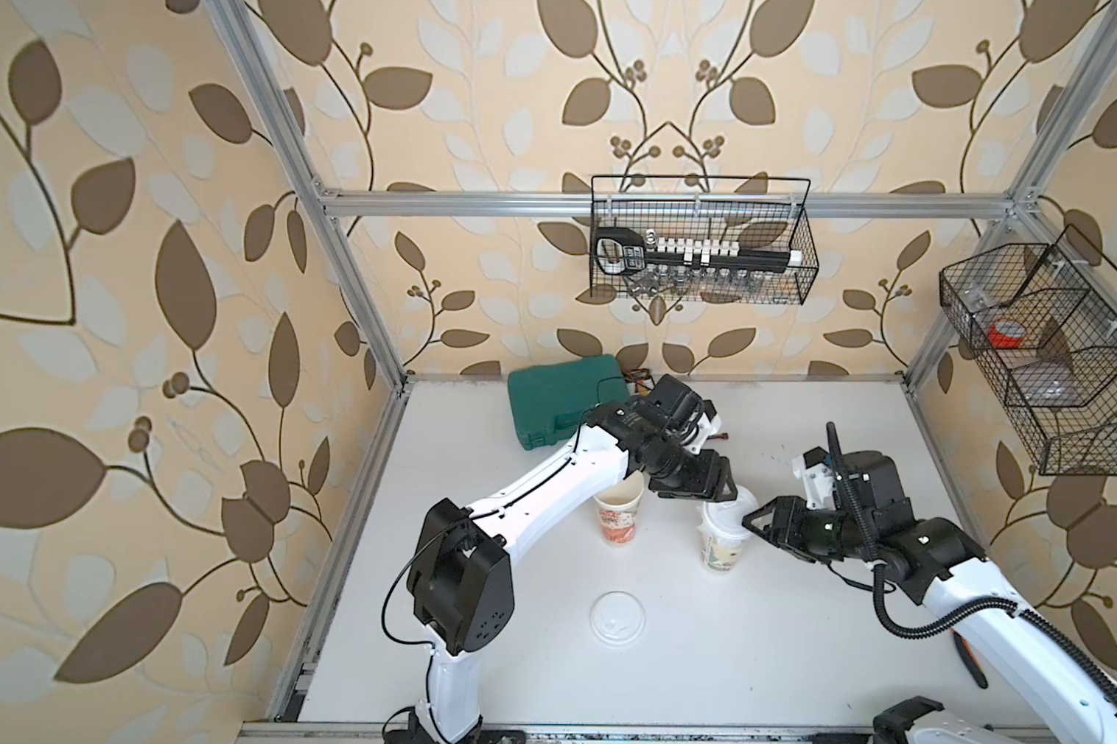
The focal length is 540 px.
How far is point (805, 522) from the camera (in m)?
0.687
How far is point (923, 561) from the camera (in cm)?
53.3
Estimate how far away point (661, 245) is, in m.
0.828
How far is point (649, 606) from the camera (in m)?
0.902
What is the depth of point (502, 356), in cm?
122.7
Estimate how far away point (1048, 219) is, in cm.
88.9
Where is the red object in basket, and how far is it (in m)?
(1008, 334), 0.827 m
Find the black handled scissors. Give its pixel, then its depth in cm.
(618, 250), 86.2 cm
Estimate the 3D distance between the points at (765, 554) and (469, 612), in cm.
60.8
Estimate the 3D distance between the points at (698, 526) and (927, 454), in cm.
58.8
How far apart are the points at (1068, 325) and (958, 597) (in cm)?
55.0
